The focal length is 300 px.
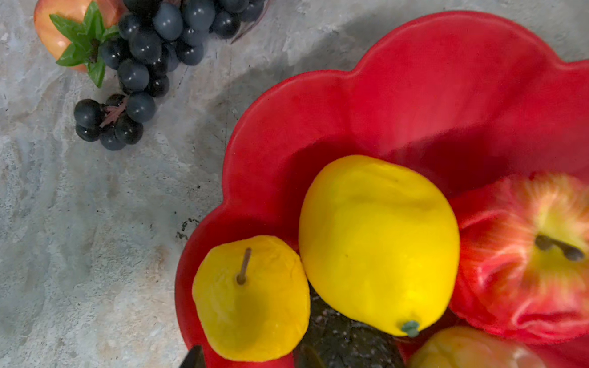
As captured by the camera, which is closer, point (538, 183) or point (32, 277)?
point (538, 183)

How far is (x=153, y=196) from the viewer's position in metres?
0.204

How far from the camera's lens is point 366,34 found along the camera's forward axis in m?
0.203

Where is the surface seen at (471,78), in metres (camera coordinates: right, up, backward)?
(0.085, 0.048, -0.164)

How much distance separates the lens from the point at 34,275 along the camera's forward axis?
0.205 meters

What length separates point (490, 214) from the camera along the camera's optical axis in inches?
5.20

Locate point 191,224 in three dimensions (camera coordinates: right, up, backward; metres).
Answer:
(-0.073, -0.027, -0.202)

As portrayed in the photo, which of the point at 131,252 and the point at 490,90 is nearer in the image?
the point at 490,90

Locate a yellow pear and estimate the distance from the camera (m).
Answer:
(251, 301), 0.121 m

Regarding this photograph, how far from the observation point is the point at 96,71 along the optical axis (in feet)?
0.585

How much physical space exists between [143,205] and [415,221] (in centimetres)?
17.5

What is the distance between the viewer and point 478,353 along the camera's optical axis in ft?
0.461

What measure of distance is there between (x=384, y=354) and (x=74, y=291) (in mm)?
214

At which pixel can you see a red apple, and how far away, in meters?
(545, 255), 0.125 meters

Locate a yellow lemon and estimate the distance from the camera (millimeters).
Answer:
(378, 242), 120 millimeters

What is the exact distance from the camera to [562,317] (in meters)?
0.122

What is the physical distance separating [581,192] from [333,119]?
0.332ft

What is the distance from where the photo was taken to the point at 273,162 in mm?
166

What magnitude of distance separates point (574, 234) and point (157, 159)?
0.716 feet
